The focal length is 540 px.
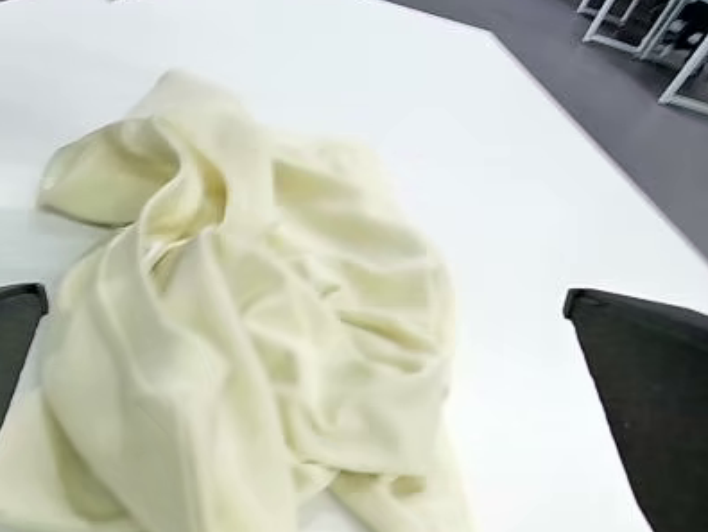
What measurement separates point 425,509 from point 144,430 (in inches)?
4.62

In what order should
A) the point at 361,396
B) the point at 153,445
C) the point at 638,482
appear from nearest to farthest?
the point at 638,482 → the point at 153,445 → the point at 361,396

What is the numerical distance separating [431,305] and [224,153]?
0.418ft

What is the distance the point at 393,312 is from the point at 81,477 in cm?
15.3

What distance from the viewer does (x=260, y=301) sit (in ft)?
0.705

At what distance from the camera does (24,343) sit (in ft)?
0.287

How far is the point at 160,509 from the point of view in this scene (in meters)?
0.154

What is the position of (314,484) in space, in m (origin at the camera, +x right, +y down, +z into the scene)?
(-0.015, 0.080, 0.198)

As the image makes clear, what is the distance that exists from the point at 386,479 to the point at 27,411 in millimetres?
134

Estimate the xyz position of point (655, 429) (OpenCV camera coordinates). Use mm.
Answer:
(41, 23, 79)

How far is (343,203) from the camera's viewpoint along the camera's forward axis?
0.303 meters

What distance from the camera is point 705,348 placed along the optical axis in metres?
0.070

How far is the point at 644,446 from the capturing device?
8.1cm

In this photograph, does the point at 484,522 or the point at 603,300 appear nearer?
the point at 603,300

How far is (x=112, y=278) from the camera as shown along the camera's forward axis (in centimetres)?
18.1

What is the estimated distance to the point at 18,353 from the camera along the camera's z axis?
8.6 centimetres

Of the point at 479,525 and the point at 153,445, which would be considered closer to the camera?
the point at 153,445

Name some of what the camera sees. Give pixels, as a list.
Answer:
- T-shirt (250, 323)
